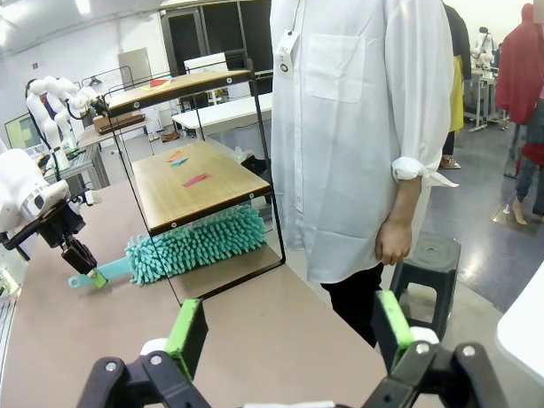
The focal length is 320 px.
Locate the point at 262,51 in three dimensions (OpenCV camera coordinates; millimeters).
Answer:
(-242, -3668, 7093)

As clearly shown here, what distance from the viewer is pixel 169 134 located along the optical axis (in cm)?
522.5

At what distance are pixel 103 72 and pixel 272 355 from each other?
6.310 metres

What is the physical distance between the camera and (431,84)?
484 mm

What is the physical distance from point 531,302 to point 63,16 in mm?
5969

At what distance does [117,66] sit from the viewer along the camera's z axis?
5.235 metres

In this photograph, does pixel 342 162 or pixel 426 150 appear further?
pixel 342 162

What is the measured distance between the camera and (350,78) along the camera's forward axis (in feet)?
1.851

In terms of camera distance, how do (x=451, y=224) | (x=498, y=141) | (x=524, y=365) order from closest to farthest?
(x=524, y=365)
(x=451, y=224)
(x=498, y=141)

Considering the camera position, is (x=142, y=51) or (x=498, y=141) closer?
(x=498, y=141)

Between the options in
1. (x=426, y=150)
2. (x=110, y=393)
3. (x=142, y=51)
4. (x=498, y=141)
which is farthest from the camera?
(x=142, y=51)

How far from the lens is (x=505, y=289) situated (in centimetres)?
129.9

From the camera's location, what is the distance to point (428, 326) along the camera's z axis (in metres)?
1.173

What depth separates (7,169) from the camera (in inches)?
18.88

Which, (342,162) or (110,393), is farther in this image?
(342,162)

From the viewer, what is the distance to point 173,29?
5709 millimetres

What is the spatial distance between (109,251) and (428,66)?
79.5 cm

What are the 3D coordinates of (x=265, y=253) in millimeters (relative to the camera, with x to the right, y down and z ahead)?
(-12, 97, 622)

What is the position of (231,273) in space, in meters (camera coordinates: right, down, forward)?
(-0.076, 0.130, 0.582)

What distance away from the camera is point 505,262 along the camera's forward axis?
145.7 centimetres

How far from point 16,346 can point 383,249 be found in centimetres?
77.8

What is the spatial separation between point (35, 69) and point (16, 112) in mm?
834

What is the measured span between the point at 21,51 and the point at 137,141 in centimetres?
296.0
